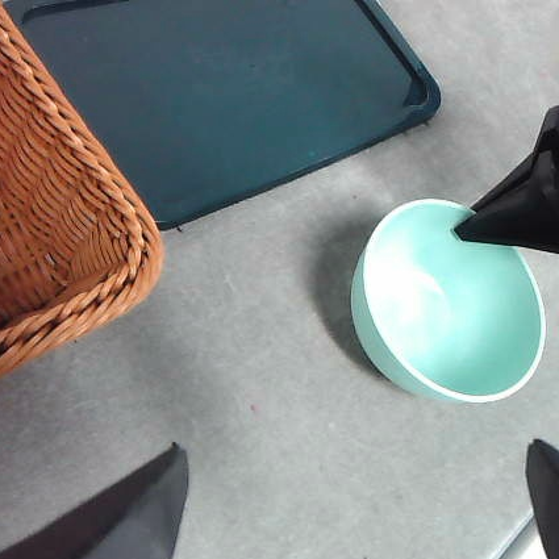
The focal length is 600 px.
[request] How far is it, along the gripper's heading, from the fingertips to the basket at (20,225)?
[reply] approx. 18.7cm
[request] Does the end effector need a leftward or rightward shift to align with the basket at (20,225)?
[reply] left
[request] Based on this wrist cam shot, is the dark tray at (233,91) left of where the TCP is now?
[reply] yes
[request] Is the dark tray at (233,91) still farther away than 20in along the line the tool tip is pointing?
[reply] no
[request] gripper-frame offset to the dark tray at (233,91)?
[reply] 8.3cm left / 7.2cm up / 31.0cm forward
